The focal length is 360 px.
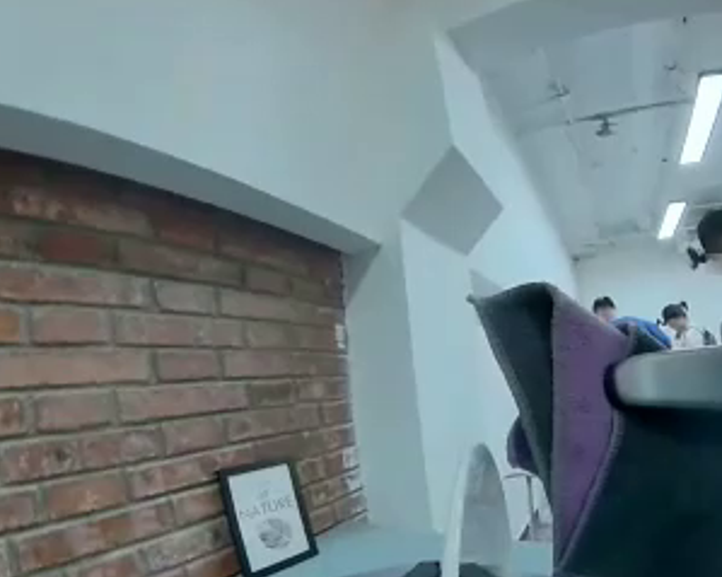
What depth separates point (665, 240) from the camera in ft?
12.963

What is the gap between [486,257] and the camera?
4.998ft

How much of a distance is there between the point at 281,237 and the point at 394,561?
715mm

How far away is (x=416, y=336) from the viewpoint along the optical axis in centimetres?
85.4

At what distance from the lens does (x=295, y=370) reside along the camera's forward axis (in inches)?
31.40

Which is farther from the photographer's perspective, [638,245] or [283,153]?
[638,245]

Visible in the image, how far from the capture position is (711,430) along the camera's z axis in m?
0.112

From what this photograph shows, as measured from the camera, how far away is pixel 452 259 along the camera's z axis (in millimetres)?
1120

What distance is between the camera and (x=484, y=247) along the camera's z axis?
60.53 inches

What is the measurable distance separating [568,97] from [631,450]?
3179mm

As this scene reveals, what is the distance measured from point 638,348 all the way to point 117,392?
2.090 feet

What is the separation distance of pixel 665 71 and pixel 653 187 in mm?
1727

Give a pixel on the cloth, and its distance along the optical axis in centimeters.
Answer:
[648,479], 11.8 centimeters

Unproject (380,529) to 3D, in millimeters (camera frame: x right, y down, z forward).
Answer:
(23, 520, 685)

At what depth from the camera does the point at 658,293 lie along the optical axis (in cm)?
388.6

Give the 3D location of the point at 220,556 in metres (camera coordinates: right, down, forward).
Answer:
(-0.270, 0.446, 0.528)

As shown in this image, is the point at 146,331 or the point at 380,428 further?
the point at 380,428

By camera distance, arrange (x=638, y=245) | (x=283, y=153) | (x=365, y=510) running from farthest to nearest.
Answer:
(x=638, y=245), (x=365, y=510), (x=283, y=153)
